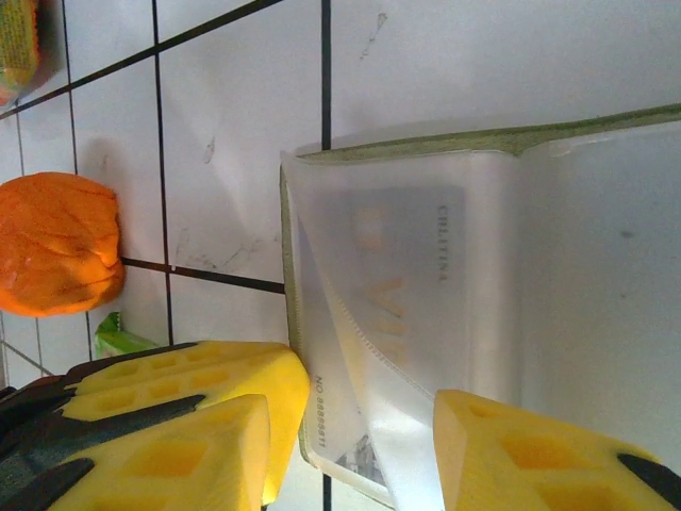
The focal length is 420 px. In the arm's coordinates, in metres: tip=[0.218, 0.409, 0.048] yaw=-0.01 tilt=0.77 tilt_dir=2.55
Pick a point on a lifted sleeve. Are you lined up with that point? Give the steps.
Lifted sleeve: at (425, 427)
Spot straight below the gripper: (405, 384)
Offset right in the picture ≈ 0.005 m
Offset up in the picture ≈ -0.010 m
Picture right, in the arm's axes = (cos(yaw), sin(yaw)) = (cos(-0.01), sin(-0.01)) = (1.000, -0.010)
Picture up, in the arm's axes = (-sin(yaw), cos(yaw)) = (0.010, 1.000)
Move = offset right × picture right + offset up × picture up = 0.005 × (1.000, -0.010) + (-0.010) × (0.010, 1.000) = (0.005, -0.010) m
Target = tip + move = (0.218, 0.409) + (0.005, -0.010) = (0.223, 0.399) m
Distance to move = √(0.005² + (-0.010)²) = 0.011 m
Lined up (within 0.02 m)? 0.011 < 0.02, so yes
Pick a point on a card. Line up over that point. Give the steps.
Card: at (399, 256)
Spot straight below the gripper: (405, 384)
Offset right in the picture ≈ 0.000 m
Offset up in the picture ≈ 0.034 m
Picture right, in the arm's axes = (cos(yaw), sin(yaw)) = (cos(-0.01), sin(-0.01)) = (1.000, -0.010)
Picture up, in the arm's axes = (-sin(yaw), cos(yaw)) = (0.010, 1.000)
Move = offset right × picture right + offset up × picture up = 0.000 × (1.000, -0.010) + 0.034 × (0.010, 1.000) = (0.000, 0.034) m
Target = tip + move = (0.218, 0.409) + (0.000, 0.034) = (0.218, 0.443) m
Distance to move = √(0.000² + 0.034²) = 0.034 m
Already lined up (within 0.02 m)? 0.034 ≥ 0.02, so no
